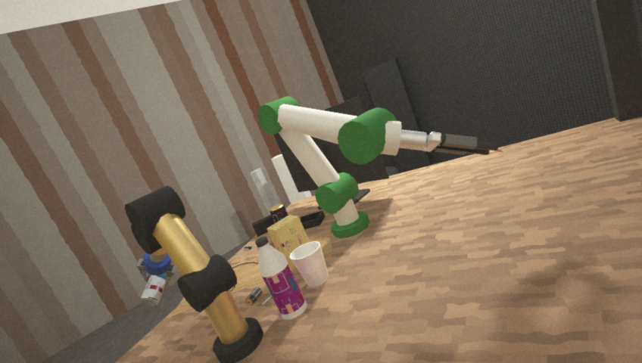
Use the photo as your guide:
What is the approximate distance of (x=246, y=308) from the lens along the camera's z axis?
967 mm

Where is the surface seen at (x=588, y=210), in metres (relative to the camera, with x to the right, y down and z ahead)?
(0.607, 0.066, 0.774)

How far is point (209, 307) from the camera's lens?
2.458 ft

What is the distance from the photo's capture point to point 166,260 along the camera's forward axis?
0.97m

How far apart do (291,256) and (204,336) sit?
31.1 cm

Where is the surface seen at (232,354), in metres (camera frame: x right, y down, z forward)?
(-0.195, 0.379, 0.748)

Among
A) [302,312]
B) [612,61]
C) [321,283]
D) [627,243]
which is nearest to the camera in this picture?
[627,243]

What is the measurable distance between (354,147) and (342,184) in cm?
36.4

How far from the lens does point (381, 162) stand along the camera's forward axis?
1.34m

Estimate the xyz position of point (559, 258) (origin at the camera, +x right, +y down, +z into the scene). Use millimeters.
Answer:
(466, 150, 667)

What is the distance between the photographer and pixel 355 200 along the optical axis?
1.47 metres

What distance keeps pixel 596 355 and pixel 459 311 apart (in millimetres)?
208

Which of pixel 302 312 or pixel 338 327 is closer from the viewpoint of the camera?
pixel 338 327

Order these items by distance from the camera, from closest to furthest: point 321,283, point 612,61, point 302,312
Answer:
point 302,312 → point 321,283 → point 612,61

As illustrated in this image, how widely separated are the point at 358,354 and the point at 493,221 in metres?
0.50

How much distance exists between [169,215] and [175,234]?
45 millimetres

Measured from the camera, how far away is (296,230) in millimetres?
1056

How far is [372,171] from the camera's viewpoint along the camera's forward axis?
1.40 m

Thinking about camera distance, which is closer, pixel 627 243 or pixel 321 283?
pixel 627 243

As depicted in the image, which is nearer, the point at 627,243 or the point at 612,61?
the point at 627,243

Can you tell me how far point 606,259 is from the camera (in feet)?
2.02

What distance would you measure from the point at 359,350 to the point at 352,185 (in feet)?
2.00

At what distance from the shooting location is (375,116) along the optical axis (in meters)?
0.79
